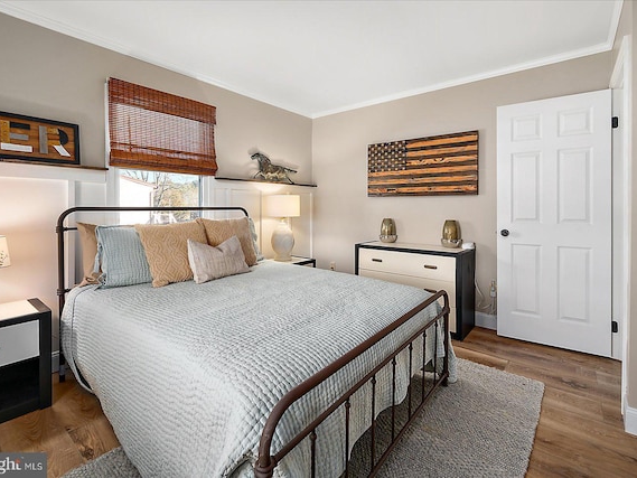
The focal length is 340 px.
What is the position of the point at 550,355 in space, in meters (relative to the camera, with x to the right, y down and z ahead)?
(1.87, 0.94, 2.72)

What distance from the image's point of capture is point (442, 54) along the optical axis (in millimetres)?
2858

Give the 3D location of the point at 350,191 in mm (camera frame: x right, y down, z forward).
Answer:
(410, -588, 4287)

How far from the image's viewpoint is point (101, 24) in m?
2.47

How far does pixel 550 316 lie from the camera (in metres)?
2.87

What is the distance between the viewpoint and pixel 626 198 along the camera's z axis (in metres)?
1.79

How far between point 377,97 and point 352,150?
67cm

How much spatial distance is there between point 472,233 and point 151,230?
2.85m

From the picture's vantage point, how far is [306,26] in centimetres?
246

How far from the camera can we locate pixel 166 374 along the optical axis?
1311 mm

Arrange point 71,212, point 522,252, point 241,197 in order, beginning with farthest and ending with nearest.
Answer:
point 241,197, point 522,252, point 71,212

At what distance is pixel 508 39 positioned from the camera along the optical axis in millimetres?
2615

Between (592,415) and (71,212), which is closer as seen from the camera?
(592,415)

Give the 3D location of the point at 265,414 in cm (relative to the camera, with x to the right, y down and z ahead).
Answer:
(-15, 51, 100)

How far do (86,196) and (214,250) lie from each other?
1062 millimetres

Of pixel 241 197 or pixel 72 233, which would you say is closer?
pixel 72 233

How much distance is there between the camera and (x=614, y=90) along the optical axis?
8.35 ft

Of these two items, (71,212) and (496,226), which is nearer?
(71,212)

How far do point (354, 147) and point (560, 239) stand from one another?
240cm

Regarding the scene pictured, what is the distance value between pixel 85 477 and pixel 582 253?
348cm

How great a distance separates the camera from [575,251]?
108 inches

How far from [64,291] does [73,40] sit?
5.91ft

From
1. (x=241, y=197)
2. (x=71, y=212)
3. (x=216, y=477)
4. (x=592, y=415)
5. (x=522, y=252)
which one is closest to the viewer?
(x=216, y=477)
